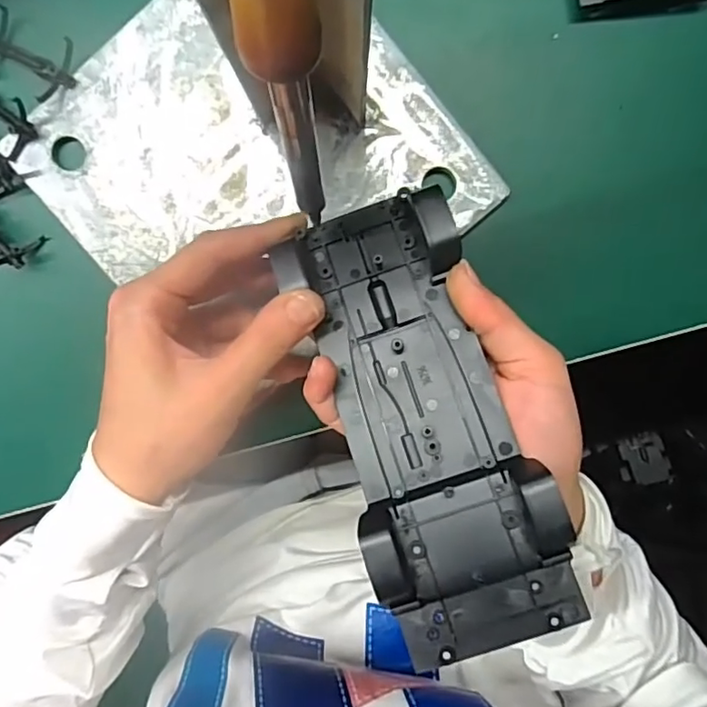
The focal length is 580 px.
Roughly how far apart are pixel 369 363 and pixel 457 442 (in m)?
0.051

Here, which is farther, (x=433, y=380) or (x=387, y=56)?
(x=387, y=56)

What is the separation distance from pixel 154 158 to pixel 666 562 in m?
0.904

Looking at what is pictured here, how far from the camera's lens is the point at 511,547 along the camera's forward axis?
0.232 m

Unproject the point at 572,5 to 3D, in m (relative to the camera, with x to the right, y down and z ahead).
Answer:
(0.115, -0.183, 0.307)

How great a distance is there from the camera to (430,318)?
0.850 feet

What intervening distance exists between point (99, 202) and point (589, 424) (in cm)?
87.3

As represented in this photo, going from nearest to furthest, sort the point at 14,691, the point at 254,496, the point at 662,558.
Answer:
the point at 14,691, the point at 254,496, the point at 662,558

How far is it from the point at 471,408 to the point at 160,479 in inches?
5.42

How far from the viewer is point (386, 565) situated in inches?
8.97

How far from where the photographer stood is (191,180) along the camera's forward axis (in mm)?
313

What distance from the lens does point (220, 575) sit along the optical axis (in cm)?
43.9

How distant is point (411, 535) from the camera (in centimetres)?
23.9

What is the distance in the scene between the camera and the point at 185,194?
0.314 meters

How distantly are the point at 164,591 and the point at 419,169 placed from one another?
1.321 ft

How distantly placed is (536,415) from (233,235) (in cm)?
15.6

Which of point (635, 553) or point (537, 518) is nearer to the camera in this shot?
point (537, 518)

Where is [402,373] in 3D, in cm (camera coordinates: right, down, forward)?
(2.1, 0.9, 25.6)

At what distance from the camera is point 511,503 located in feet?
0.775

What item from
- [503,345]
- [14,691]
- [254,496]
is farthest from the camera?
[254,496]

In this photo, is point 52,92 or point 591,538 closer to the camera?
point 591,538

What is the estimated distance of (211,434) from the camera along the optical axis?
251mm

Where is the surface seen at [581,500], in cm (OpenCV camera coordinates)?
(10.5, 6.8, 26.9)
